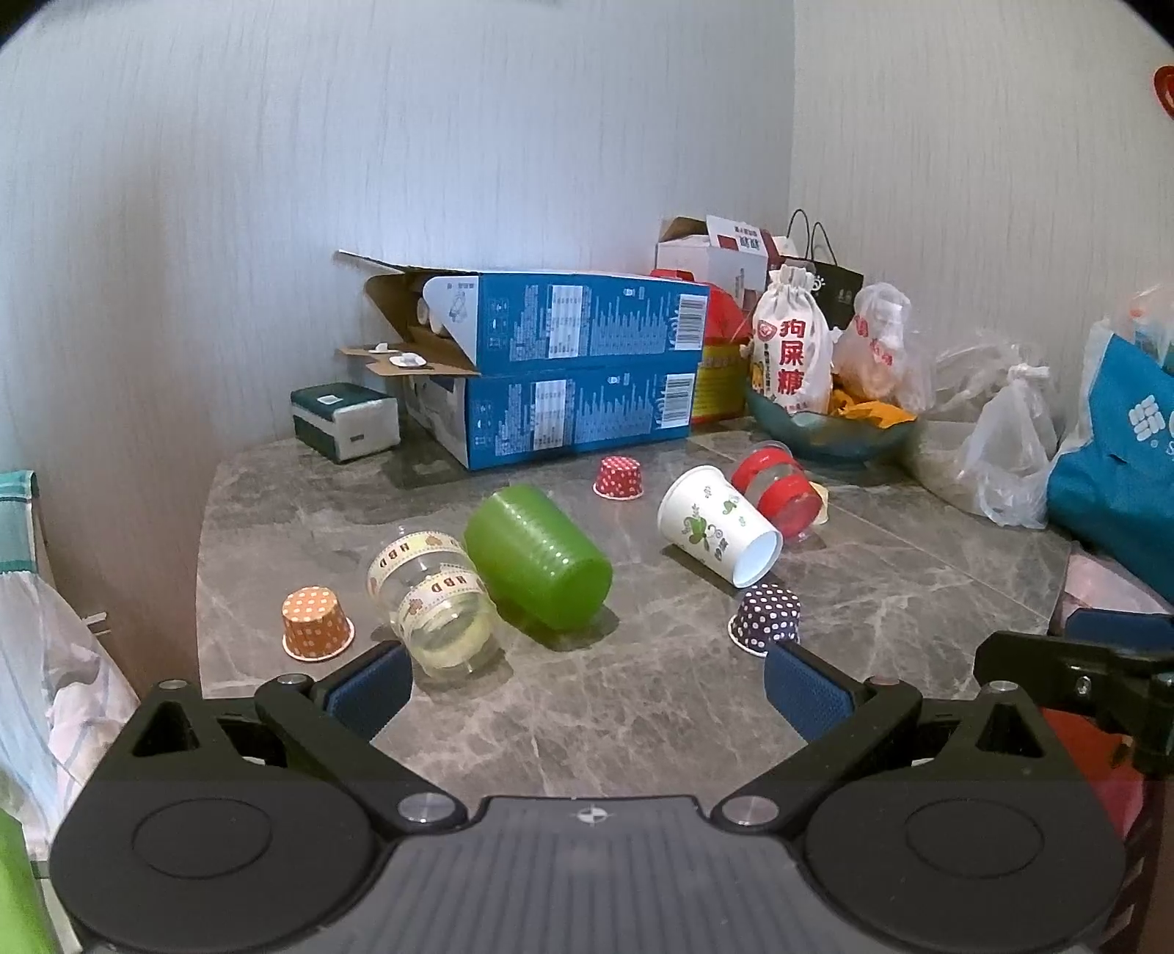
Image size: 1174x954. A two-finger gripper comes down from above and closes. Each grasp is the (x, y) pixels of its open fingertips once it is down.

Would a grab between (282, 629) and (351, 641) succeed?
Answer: Yes

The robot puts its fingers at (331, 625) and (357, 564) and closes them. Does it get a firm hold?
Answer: No

